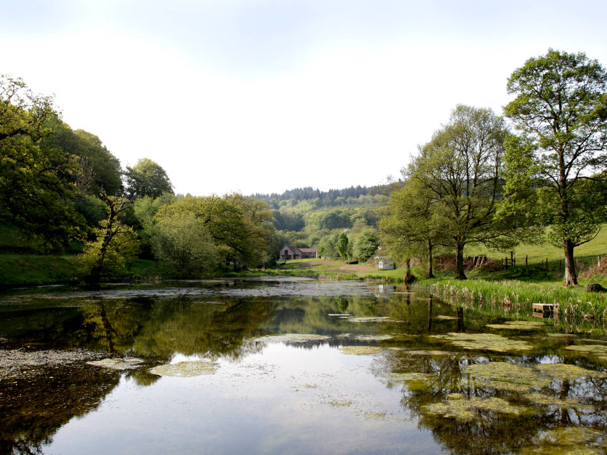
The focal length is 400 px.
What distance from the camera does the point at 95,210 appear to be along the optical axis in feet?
162

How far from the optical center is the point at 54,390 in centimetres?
701

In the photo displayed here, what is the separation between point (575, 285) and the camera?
2494 centimetres

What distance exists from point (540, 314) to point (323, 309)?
10011mm

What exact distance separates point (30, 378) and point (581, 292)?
21273 millimetres

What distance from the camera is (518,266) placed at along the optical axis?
3674 centimetres

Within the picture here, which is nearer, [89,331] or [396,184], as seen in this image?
[89,331]

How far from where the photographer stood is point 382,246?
156ft

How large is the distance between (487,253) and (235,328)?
39.0 m

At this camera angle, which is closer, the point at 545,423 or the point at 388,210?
the point at 545,423

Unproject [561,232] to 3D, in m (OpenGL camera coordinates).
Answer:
(15.52, -0.30, -25.08)

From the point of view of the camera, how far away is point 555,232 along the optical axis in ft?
83.0

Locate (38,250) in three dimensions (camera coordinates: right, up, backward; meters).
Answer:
(-23.61, -2.07, -35.13)

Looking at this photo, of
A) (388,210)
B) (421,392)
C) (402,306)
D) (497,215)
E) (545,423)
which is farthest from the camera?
(388,210)

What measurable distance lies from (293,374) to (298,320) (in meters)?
8.19

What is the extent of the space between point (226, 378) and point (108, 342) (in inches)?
192

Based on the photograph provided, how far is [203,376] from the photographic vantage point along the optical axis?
8.46 m

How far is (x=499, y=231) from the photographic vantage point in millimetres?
34034

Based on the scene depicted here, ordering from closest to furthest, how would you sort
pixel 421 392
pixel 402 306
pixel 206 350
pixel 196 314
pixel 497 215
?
pixel 421 392
pixel 206 350
pixel 196 314
pixel 402 306
pixel 497 215

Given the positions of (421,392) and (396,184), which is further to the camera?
(396,184)

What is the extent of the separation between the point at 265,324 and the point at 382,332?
453 cm

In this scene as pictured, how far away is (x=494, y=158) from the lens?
34.0 m

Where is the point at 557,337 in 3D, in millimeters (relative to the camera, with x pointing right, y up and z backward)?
(8182, -3549, -13416)
